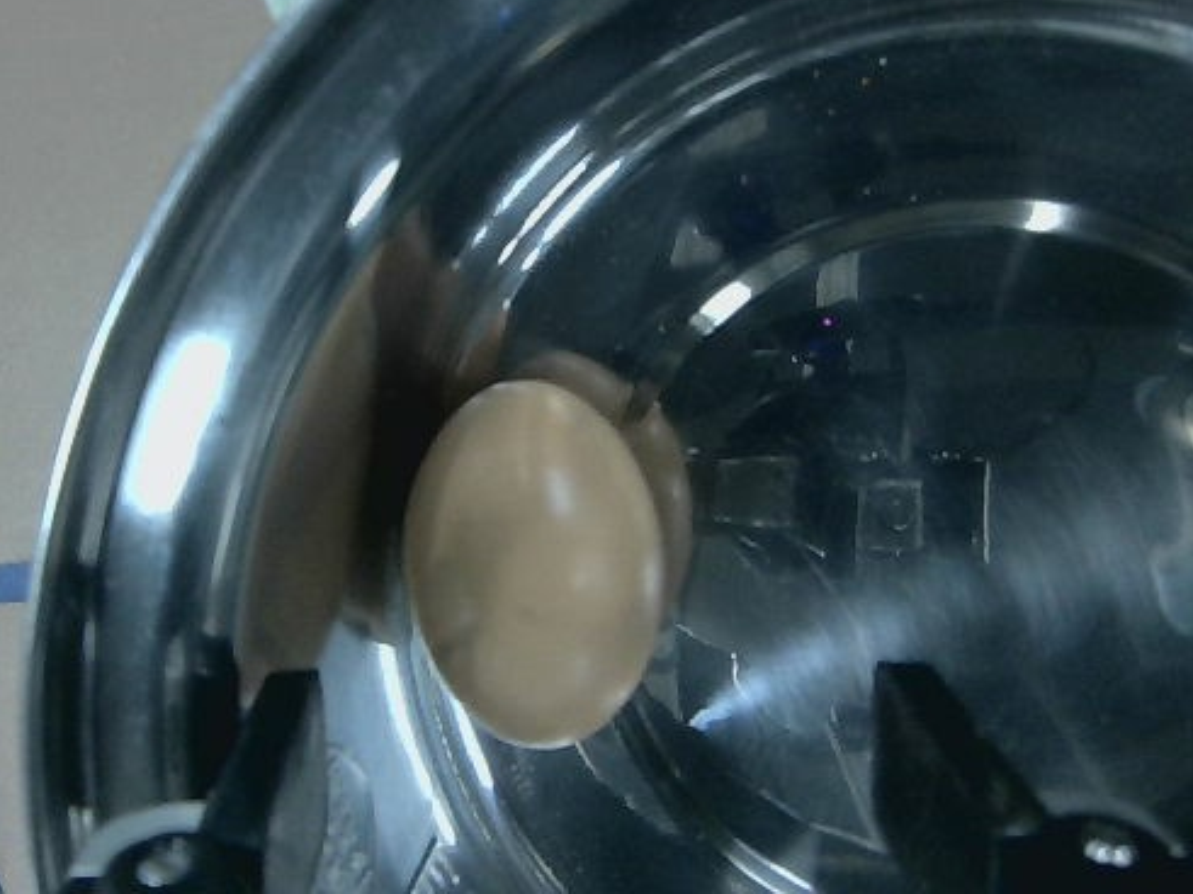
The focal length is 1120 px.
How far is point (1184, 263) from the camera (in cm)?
18.7
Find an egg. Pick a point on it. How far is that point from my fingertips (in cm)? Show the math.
Where the fingertips would meet: at (591, 718), depth ≈ 16.0 cm
Egg: at (533, 555), depth ≈ 18.0 cm
Forward = object depth − fingertip depth = 18.0 − 16.0 = 2.0 cm
Right of the fingertips ≈ -0.8 cm
Down from the fingertips ≈ -1.9 cm
Total distance = √(forward² + right² + down²) = √(2.0² + (-0.8)² + (-1.9)²) = 2.9 cm
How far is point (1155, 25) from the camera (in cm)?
15.6
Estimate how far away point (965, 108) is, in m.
0.177
